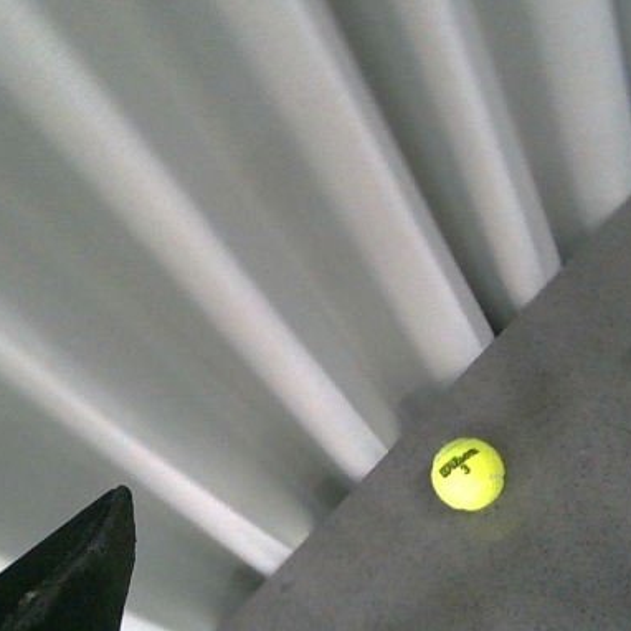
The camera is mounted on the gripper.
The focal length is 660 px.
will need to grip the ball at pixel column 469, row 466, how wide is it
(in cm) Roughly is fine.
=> 7 cm
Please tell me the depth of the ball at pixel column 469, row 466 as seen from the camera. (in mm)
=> 616 mm
